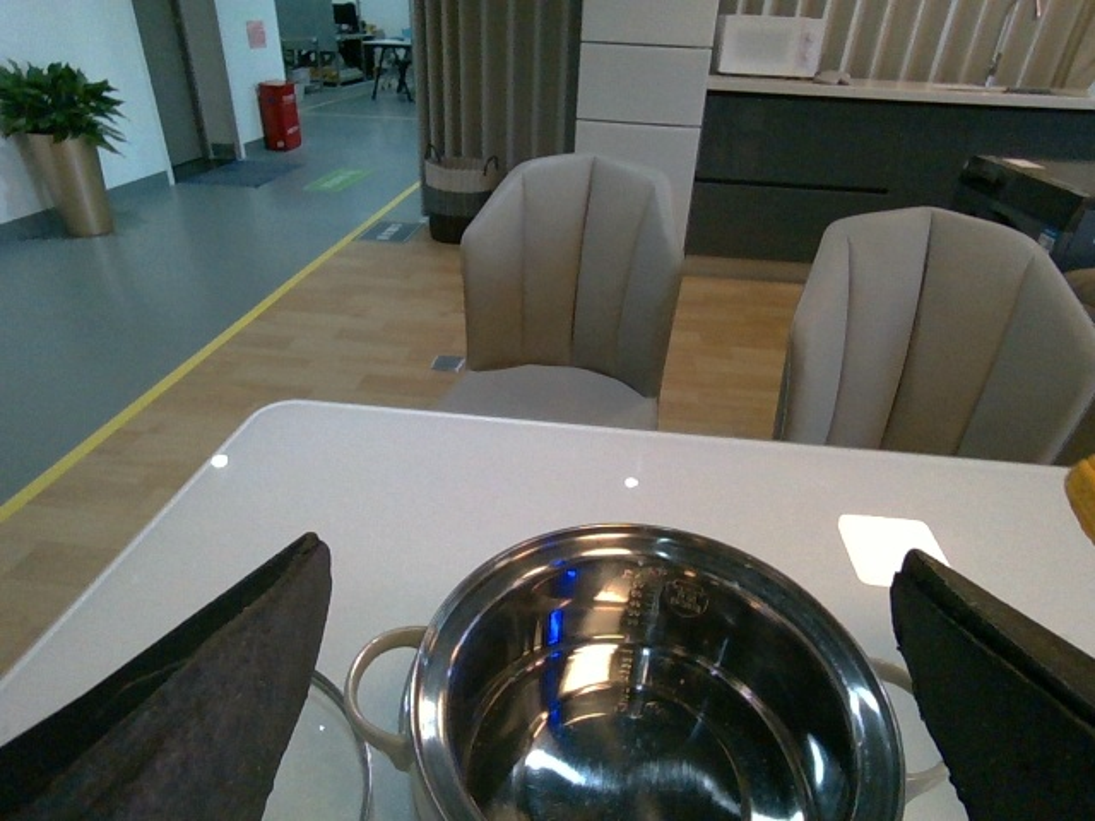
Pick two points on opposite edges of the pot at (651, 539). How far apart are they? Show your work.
Real size ≈ 27.4 cm
Edge pixels: (349, 673), (873, 673)
Size in the image = 873 - 349 = 524 px
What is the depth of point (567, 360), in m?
1.61
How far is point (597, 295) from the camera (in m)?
1.49
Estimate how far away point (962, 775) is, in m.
0.09
